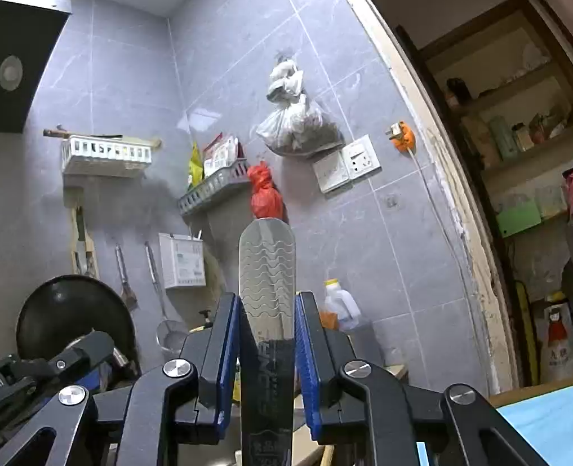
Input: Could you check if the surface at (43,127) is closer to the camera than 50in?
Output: yes
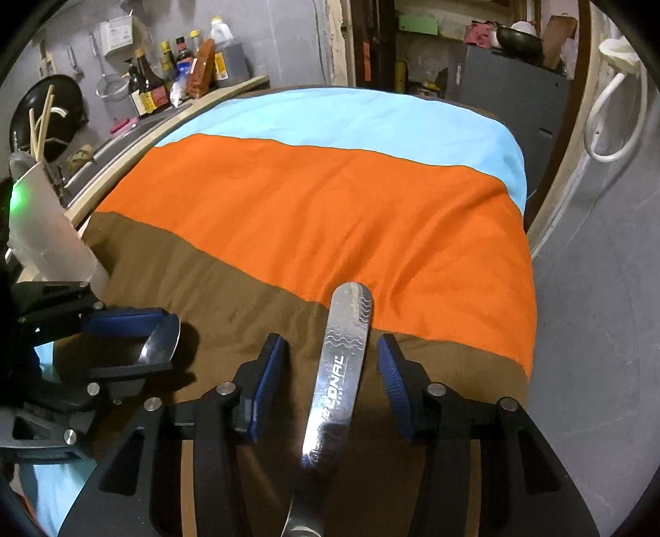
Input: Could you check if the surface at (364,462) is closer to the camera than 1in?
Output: no
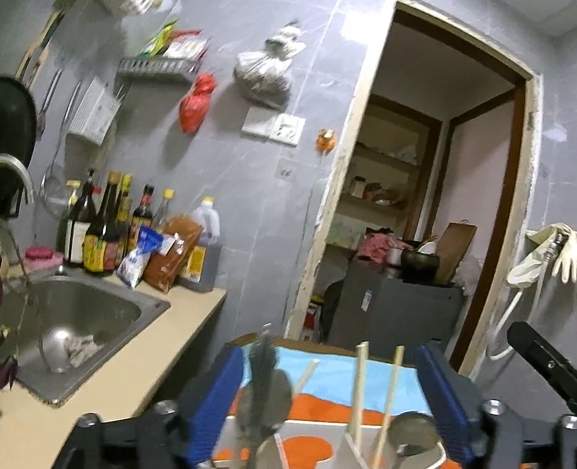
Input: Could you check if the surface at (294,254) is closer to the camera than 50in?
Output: yes
